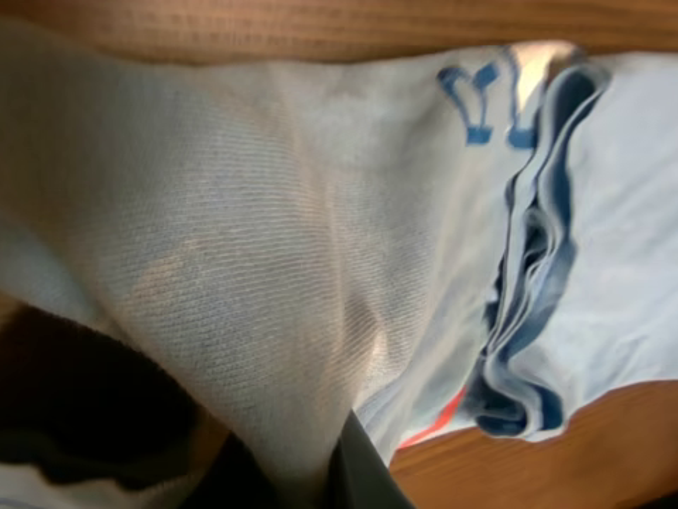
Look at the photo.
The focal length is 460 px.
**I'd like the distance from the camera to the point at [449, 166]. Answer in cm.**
18.9

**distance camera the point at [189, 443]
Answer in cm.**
18.9

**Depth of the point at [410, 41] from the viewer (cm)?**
17.1

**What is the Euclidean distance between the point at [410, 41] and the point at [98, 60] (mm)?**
108

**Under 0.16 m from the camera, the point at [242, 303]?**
yes

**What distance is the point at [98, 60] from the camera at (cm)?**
11.8

